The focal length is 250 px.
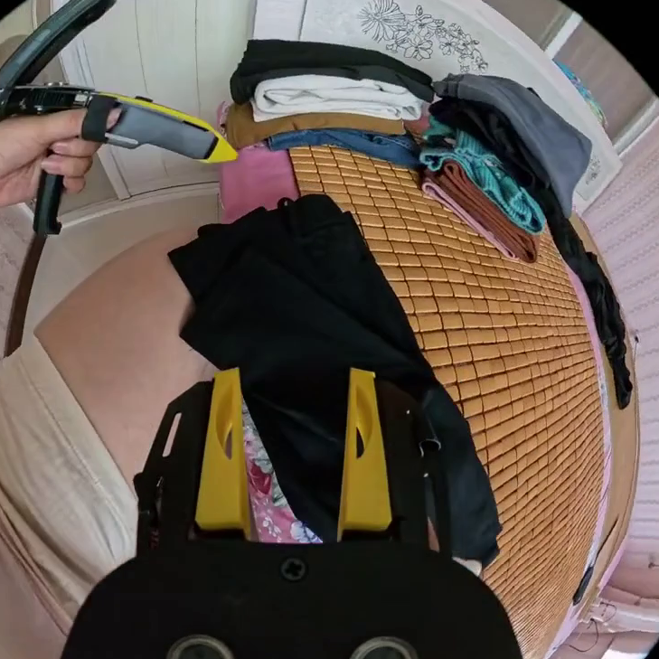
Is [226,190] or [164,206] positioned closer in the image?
[226,190]

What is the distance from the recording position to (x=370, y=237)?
33.0 cm

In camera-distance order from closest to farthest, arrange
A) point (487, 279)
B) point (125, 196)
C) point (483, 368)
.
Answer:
point (483, 368)
point (487, 279)
point (125, 196)

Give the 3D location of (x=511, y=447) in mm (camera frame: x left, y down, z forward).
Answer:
(-268, 153, 288)

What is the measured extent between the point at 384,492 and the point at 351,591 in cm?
3.1

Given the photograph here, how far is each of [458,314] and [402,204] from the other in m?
0.191

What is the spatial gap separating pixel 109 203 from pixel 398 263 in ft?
3.969

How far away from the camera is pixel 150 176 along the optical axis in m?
0.763

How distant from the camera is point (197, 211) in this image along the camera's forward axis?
87.3 cm

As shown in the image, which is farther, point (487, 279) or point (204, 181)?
point (204, 181)

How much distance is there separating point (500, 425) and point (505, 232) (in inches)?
12.68

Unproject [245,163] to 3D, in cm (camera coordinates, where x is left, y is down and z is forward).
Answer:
(12.1, -26.7, 34.5)

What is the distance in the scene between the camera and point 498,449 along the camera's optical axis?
27.8 cm

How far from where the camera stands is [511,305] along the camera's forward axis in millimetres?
378

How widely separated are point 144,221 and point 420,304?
1.062 meters

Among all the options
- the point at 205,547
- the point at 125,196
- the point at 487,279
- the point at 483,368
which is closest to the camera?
the point at 205,547

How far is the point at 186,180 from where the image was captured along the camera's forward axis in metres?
0.841

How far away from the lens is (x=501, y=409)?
0.299 m

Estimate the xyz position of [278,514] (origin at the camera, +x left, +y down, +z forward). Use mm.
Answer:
(47, 183, 203)

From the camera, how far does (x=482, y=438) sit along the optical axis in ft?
0.897

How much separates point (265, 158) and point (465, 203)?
0.337 metres

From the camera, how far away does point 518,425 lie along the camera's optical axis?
0.304 metres

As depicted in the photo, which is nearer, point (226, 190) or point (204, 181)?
point (226, 190)
